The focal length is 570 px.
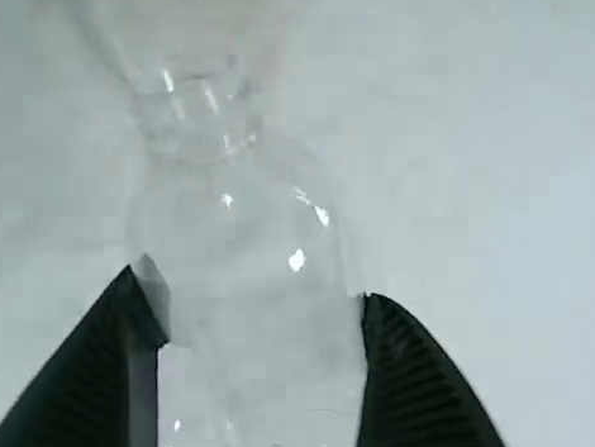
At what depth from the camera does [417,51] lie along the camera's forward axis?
19.6 cm

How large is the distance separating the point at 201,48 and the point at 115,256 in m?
0.07

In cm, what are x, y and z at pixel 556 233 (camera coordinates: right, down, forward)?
(11.1, 0.4, 24.9)

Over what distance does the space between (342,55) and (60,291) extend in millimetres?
116

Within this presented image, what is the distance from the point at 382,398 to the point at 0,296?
0.414 feet

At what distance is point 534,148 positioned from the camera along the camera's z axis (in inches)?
9.08

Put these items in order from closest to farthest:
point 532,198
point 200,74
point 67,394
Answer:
point 67,394 → point 200,74 → point 532,198

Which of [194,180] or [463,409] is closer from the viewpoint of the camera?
[463,409]

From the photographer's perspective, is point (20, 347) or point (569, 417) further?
point (569, 417)

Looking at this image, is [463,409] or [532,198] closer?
[463,409]

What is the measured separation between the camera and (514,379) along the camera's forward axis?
0.871 feet

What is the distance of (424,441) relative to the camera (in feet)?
0.28

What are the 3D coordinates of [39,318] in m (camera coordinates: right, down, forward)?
(-0.080, 0.029, 0.175)

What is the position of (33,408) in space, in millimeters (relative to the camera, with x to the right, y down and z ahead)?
(-41, 29, 87)

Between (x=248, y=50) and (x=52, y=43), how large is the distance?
0.06m

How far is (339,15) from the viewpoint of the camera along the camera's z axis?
0.18 m

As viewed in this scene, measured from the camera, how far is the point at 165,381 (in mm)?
201

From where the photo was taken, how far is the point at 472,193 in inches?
8.83

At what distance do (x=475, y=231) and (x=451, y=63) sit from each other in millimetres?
67

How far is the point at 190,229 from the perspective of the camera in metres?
0.18

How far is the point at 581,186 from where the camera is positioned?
24.7 centimetres

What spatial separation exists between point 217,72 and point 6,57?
57 mm

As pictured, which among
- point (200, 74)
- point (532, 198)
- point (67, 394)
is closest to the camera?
point (67, 394)
